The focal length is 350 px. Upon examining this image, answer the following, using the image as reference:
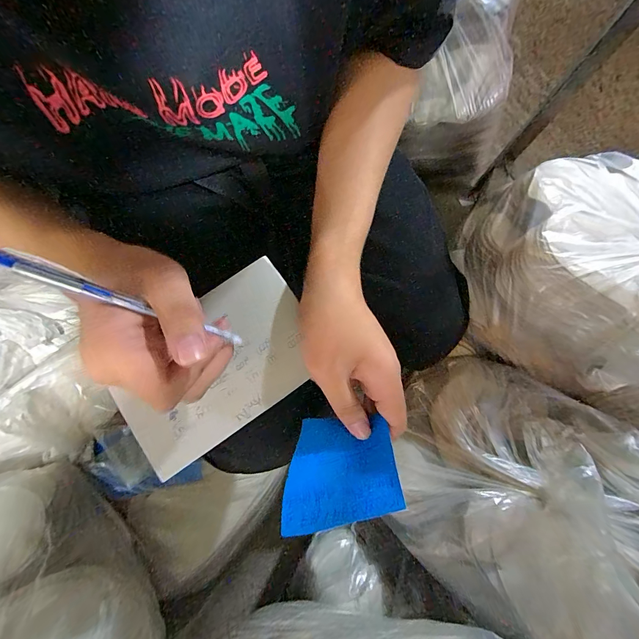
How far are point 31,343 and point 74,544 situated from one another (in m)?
0.280

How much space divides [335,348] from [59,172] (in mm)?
270

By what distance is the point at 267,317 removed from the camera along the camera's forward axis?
27.1 cm

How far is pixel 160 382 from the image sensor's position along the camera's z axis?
0.586 ft

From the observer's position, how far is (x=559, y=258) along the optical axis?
407mm

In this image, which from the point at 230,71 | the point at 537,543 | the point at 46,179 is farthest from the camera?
the point at 537,543

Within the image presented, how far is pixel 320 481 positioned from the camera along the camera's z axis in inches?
10.04

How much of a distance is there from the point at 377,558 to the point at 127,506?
13.77 inches

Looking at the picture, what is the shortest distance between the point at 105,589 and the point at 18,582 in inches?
2.95

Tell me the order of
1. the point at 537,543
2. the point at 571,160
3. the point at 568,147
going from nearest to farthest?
the point at 537,543 → the point at 571,160 → the point at 568,147

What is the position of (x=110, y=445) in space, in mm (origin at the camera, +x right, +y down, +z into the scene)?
(-248, 149, 413)

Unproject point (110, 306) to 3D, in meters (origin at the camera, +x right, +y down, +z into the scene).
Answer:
(-0.110, -0.007, 0.182)

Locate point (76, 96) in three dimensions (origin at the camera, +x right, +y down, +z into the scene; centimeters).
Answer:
(-16.1, -14.8, 23.0)

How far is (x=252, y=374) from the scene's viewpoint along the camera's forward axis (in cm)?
26.3

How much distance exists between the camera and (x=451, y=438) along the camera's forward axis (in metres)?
0.493

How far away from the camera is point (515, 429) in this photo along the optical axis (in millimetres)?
476

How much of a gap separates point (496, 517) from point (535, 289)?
27.7cm

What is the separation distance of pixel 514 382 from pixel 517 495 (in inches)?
5.53

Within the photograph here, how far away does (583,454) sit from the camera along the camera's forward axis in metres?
0.398

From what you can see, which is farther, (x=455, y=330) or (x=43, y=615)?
(x=455, y=330)

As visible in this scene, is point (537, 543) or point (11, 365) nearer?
point (537, 543)

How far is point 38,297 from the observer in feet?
1.720
